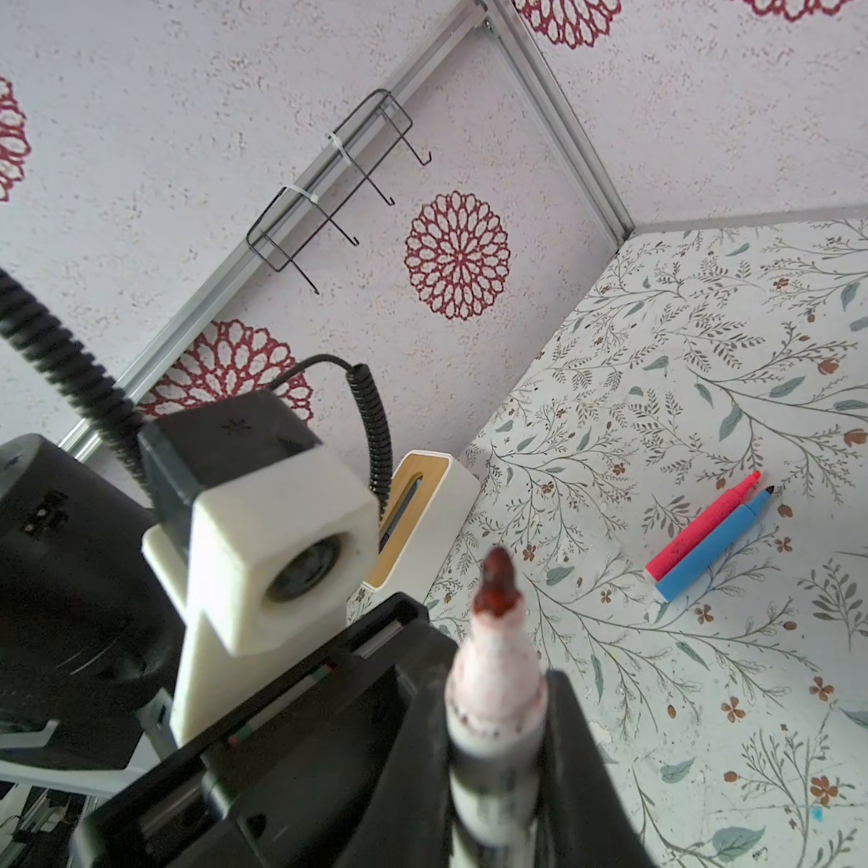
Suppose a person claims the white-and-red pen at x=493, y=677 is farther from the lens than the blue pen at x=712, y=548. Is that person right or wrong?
wrong

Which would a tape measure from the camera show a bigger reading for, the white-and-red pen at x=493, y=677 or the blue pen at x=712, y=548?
the blue pen

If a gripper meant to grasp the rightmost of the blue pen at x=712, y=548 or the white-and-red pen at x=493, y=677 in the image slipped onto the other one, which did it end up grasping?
the white-and-red pen

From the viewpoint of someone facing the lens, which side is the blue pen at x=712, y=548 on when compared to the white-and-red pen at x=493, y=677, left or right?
left

